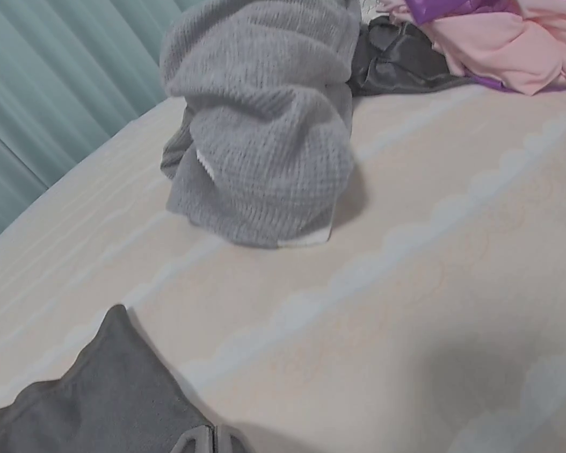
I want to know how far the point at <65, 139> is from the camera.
1.036 m, roughly.
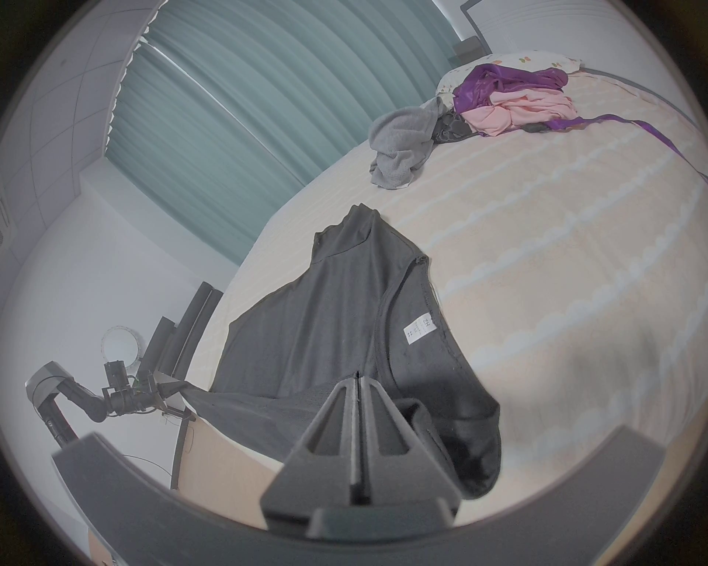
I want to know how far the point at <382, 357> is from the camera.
0.179 m, roughly.
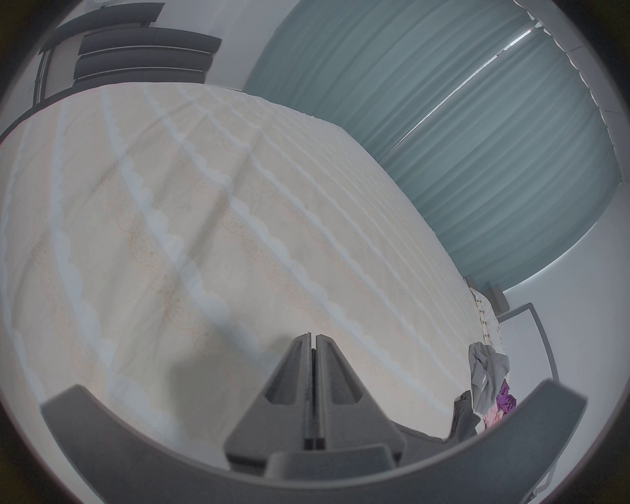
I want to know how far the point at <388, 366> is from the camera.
0.170 m, roughly.
